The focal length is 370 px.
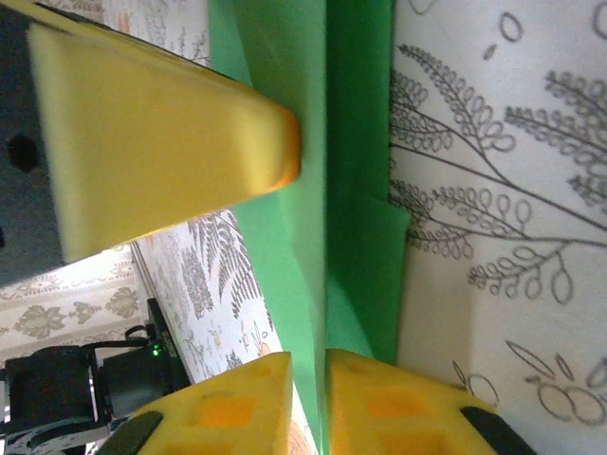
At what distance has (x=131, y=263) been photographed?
675 millimetres

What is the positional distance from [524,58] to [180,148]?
2.08 inches

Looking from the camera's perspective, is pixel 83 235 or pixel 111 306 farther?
pixel 111 306

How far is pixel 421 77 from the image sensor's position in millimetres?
66

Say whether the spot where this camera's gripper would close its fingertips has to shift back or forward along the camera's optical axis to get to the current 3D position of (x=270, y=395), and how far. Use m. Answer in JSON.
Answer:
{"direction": "back", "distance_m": 0.025}

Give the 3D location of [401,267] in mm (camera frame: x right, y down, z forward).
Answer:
(20, 9, 78)

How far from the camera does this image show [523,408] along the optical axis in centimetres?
6.0

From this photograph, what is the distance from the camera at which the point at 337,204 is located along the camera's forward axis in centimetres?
8.9

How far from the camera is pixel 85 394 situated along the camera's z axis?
0.34 metres

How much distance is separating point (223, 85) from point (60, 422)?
1.214ft

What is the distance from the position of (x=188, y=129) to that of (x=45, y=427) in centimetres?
36.6

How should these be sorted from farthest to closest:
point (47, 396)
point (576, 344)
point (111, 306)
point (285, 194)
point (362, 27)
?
point (111, 306), point (47, 396), point (285, 194), point (362, 27), point (576, 344)

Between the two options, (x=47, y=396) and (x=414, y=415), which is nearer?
(x=414, y=415)

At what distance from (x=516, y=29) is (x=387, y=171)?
1.30 inches

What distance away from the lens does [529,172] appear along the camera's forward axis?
0.05 meters

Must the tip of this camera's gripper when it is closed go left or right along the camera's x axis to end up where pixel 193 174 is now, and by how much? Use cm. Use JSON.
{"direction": "left", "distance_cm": 2.0}

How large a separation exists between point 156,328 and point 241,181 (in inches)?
16.59

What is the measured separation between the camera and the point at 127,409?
358mm

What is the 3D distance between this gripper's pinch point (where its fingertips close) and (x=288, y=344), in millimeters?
32

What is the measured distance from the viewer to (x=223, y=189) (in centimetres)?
6.6

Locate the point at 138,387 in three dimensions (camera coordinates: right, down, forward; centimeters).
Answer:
(-16.6, 15.9, 36.5)

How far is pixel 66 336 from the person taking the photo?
0.66 meters

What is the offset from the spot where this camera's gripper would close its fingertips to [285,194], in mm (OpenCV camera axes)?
(-6, -44, 3)

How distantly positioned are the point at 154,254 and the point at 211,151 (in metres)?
0.39

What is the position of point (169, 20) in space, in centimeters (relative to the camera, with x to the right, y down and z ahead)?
(-7.6, -11.4, 20.3)

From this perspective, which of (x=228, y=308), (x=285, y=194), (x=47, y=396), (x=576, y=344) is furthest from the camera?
(x=47, y=396)

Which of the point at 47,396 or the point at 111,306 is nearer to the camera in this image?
the point at 47,396
